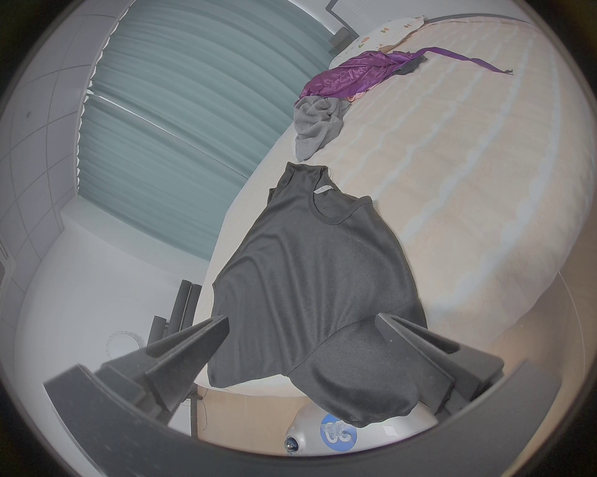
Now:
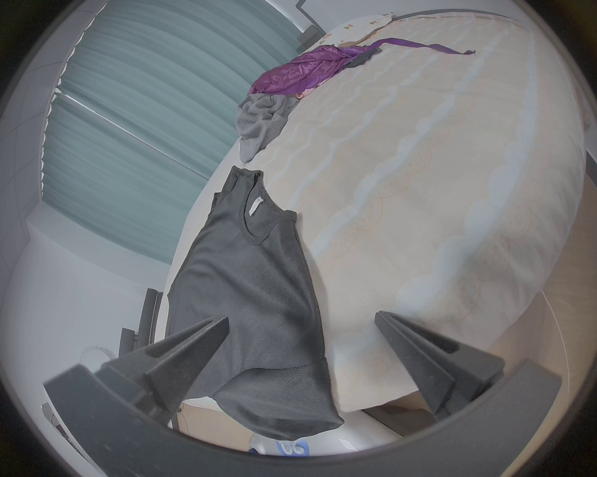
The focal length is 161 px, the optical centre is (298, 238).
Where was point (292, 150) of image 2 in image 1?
[362, 150]
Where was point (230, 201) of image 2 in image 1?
[292, 192]
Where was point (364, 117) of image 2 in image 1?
[431, 127]
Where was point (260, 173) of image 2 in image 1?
[325, 168]
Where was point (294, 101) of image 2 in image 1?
[346, 103]
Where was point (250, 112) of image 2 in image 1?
[309, 113]
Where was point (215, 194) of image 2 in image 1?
[271, 189]
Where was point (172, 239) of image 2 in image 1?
[209, 234]
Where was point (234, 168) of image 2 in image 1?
[289, 164]
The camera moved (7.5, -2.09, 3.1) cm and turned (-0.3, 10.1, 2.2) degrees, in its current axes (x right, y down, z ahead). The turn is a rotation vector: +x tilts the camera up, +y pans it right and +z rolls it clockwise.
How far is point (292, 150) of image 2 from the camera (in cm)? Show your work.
Same point in image 1: (362, 150)
Lens distortion: too large to triangulate
Estimated depth ≈ 25.3 cm
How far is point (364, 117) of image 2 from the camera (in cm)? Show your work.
Same point in image 1: (431, 127)
Lens distortion: too large to triangulate
Estimated depth ≈ 16.0 cm
